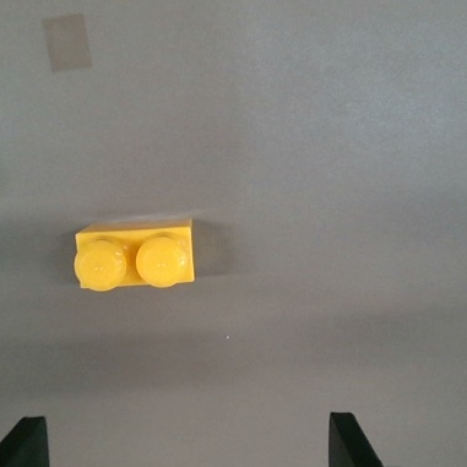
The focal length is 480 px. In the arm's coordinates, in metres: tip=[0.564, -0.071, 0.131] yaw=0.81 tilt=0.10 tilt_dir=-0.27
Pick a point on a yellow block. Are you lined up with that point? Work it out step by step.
Yellow block: at (123, 254)
Spot straight below the gripper: (193, 303)
Error right in the image: about -0.035 m
Error up in the image: about 0.043 m
Image right, in the arm's axes = (cos(yaw), sin(yaw)) = (cos(0.81), sin(0.81)) = (0.689, 0.724)
Image up, in the arm's axes = (-sin(yaw), cos(yaw)) = (-0.724, 0.689)
Move = error right * image right + error up * image up = -0.035 * (0.689, 0.724) + 0.043 * (-0.724, 0.689) = (-0.055, 0.004) m
Goal = tip + move = (0.564, -0.071) + (-0.055, 0.004) = (0.509, -0.067) m
Length of the move = sqrt((-0.055)^2 + 0.004^2) = 0.055 m
Lined up (within 0.02 m)? 0.055 >= 0.02, so no
